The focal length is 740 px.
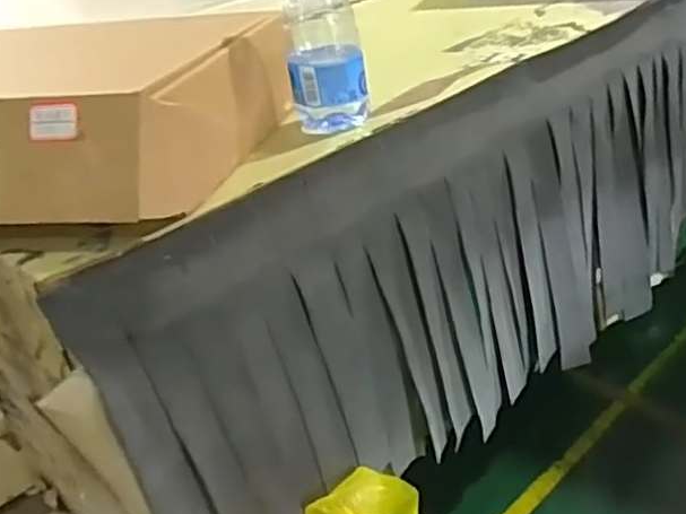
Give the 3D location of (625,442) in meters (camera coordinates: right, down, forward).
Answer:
(0.462, 0.303, 1.137)

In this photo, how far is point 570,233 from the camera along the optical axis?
0.877 metres

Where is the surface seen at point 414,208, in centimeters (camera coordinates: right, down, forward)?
(7.0, -4.5, 69.4)

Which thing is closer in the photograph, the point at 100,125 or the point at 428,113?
the point at 100,125

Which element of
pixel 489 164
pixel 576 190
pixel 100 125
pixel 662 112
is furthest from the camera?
pixel 662 112

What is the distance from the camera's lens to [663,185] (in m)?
1.036

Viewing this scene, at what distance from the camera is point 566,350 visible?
0.941 m

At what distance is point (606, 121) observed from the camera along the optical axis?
0.890 metres

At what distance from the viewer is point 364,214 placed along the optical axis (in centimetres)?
66.0

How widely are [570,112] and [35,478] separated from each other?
2.651ft

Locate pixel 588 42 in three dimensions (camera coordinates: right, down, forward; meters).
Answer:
(0.280, -0.243, 0.818)

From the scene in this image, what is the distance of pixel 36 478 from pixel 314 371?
0.536m

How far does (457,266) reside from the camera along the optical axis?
752mm

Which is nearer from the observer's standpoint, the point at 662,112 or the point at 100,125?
the point at 100,125

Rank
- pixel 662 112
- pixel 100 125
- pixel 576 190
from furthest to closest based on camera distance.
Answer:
pixel 662 112 → pixel 576 190 → pixel 100 125

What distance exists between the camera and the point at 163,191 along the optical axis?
0.541 meters

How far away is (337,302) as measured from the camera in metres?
0.660

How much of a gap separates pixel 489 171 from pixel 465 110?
74 mm

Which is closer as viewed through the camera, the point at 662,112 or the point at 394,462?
the point at 394,462

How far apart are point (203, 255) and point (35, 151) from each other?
0.126 metres

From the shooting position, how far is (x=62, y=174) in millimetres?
529

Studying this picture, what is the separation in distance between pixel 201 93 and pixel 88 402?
238 mm

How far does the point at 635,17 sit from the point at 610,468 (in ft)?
2.311
